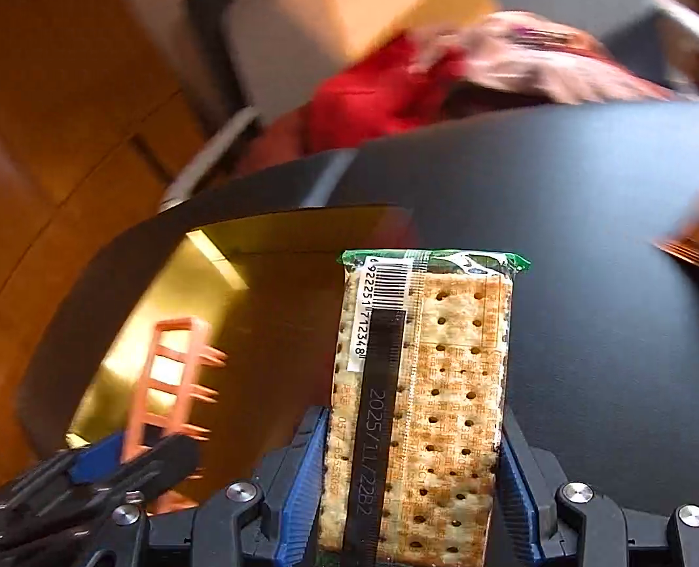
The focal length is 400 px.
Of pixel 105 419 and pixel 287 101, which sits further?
pixel 287 101

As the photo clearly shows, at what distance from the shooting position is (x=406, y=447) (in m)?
0.095

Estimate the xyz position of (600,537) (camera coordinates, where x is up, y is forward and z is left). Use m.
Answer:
(-0.047, 0.052, -0.045)

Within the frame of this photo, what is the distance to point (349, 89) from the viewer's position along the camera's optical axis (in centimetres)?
74.8

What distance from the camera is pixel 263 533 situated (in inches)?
2.69

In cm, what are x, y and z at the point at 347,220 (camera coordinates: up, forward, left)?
(4.8, 30.3, 0.2)

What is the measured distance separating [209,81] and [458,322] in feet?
5.489

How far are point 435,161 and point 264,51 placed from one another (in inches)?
34.63

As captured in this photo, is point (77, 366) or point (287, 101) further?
point (287, 101)

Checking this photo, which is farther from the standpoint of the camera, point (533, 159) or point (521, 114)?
point (521, 114)

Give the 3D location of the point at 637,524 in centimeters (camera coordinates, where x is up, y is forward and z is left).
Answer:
(-5.1, 5.7, -5.9)

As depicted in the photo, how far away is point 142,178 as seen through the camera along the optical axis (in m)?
1.307

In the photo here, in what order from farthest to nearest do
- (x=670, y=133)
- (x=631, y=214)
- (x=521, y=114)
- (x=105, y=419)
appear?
(x=521, y=114) > (x=105, y=419) > (x=670, y=133) > (x=631, y=214)

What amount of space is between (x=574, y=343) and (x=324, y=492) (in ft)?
0.562

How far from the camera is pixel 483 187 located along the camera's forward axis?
1.087 ft

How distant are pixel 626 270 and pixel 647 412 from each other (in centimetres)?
9.8

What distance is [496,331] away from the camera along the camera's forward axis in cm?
9.9

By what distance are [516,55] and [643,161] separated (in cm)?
34.6

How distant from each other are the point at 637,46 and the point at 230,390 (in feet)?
3.188

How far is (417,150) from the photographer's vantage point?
428 millimetres

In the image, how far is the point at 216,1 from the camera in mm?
1036

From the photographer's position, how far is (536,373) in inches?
7.96

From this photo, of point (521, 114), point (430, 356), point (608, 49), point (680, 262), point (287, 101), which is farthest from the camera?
point (287, 101)
